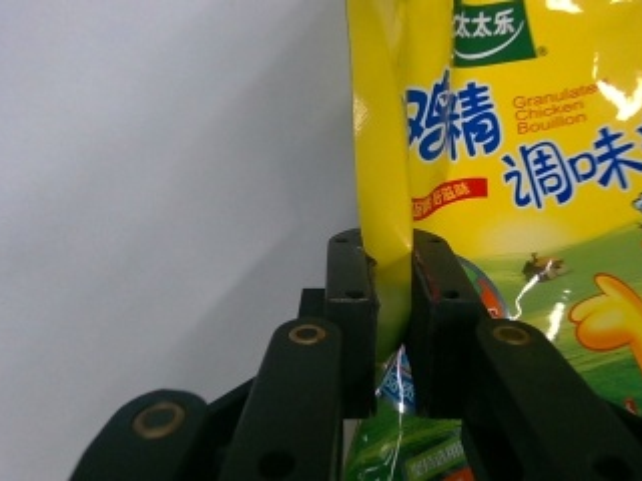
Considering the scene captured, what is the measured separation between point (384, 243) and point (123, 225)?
81 mm

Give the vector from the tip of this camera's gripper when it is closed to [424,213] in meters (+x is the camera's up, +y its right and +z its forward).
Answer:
(0.015, 0.013, 0.004)

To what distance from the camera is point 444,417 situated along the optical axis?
0.078 metres

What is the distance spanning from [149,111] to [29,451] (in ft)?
0.329

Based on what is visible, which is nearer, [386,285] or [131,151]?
[386,285]

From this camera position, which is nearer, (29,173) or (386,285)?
(386,285)

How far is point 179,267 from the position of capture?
0.421 feet

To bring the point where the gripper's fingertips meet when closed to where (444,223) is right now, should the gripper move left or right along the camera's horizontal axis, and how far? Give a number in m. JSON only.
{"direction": "right", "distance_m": 0.019}

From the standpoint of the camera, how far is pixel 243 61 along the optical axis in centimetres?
14.1

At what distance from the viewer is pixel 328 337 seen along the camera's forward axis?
7.0cm

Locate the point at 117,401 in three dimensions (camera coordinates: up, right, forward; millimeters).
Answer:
(-44, -55, 121)

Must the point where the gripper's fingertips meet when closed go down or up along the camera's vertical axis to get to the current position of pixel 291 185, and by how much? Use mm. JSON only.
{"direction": "up", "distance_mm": 25}

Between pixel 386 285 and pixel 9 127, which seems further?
pixel 9 127

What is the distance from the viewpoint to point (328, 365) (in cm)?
6.4

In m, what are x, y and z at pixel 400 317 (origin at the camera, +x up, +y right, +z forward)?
(-0.016, 0.016, 0.089)

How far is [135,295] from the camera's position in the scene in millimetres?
126

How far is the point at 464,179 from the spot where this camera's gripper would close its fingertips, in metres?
0.037

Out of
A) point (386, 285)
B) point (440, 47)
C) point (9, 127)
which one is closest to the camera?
point (386, 285)

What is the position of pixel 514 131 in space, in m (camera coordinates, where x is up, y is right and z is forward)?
(0.033, 0.058, 0.127)

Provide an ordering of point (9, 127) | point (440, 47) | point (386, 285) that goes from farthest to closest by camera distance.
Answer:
point (9, 127), point (440, 47), point (386, 285)

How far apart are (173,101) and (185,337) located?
7.2 centimetres

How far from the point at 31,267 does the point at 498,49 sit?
0.498ft

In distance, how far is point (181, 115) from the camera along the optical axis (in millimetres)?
137

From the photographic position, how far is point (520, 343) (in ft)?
0.225

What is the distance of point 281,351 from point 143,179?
88 mm

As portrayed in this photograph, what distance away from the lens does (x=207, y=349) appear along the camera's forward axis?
4.90 inches

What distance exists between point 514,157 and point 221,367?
0.341ft
